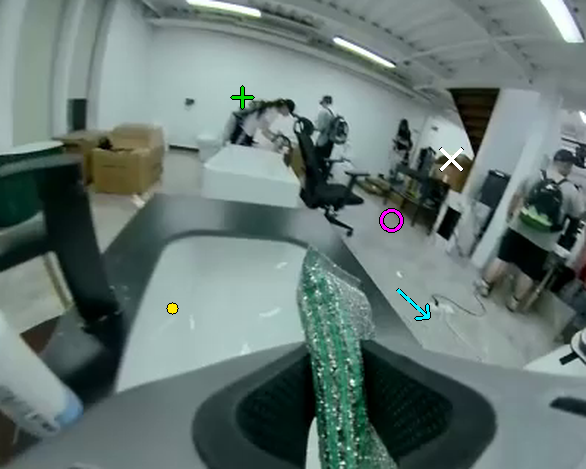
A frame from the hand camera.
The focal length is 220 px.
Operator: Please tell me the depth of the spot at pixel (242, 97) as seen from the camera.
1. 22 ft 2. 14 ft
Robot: 2
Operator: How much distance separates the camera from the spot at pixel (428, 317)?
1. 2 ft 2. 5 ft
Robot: 2
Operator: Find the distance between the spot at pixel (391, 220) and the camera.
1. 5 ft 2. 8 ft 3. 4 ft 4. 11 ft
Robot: 4
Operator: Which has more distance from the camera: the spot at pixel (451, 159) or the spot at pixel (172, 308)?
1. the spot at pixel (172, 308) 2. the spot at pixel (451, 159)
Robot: 2
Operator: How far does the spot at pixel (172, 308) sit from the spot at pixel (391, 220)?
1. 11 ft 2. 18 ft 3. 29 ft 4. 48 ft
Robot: 1
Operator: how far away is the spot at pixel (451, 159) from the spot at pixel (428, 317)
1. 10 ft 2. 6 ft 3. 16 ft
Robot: 1
